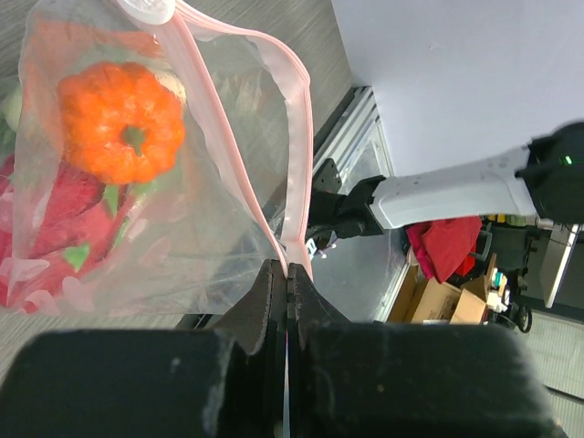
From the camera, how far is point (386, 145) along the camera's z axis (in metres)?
0.844

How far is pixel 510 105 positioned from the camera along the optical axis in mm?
638

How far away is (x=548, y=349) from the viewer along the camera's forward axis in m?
3.836

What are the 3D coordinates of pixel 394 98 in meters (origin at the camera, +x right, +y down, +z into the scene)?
(0.213, -0.257, 0.746)

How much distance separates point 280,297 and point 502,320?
4.147m

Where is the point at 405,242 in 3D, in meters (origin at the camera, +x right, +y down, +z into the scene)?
(0.327, 0.062, 1.041)

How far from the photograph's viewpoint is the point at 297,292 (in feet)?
0.341

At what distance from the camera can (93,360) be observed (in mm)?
32

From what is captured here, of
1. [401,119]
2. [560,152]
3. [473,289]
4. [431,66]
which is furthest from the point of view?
[473,289]

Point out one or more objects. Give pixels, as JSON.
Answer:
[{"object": "zipper", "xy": [299, 167]}]

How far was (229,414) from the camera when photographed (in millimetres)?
38

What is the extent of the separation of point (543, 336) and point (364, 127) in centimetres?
438.0

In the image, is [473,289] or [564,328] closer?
[473,289]

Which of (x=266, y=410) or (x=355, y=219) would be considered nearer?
(x=266, y=410)

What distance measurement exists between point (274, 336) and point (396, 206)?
42.9cm

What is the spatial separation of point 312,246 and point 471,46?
1.427 feet

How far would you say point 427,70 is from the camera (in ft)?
2.180

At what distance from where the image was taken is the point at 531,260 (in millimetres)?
4039
